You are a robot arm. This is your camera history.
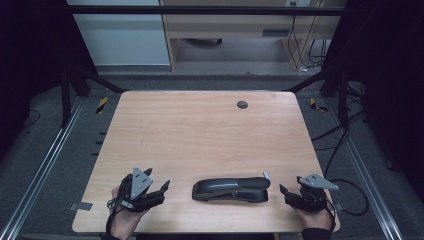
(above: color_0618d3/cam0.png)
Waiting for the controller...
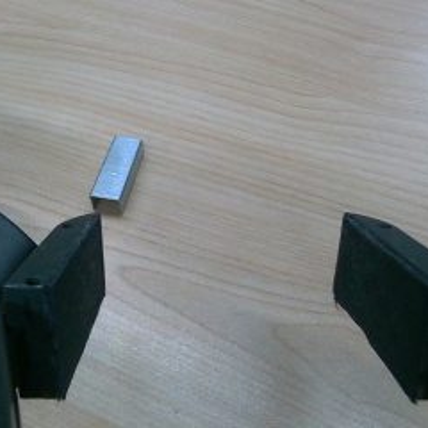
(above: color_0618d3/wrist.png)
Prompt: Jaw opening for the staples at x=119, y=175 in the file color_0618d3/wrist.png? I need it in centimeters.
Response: around 1.5 centimetres

